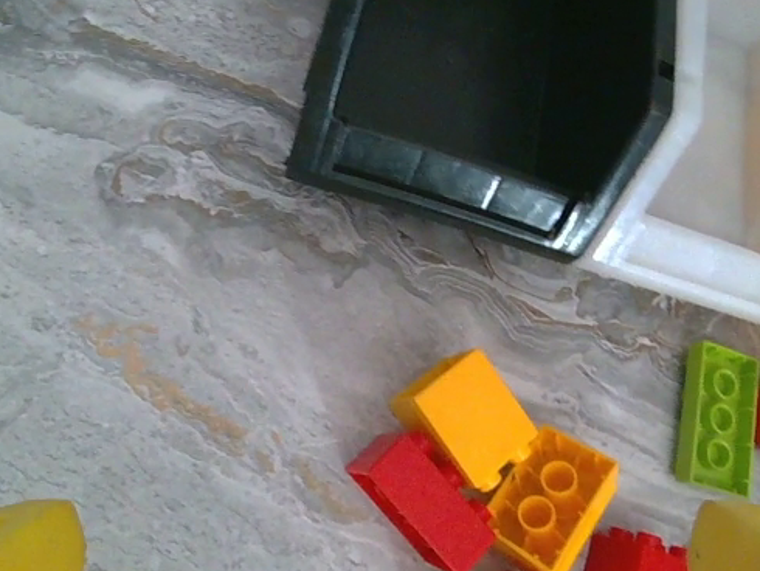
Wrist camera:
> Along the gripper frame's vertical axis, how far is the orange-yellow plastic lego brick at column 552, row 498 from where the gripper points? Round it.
9 cm down
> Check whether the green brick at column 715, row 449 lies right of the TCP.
Yes
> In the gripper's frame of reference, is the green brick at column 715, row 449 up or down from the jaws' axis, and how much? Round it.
10 cm down
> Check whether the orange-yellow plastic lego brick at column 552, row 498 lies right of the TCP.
Yes
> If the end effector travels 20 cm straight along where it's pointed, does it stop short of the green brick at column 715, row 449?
No
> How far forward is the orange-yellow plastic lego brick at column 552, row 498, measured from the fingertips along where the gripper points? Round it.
10 cm
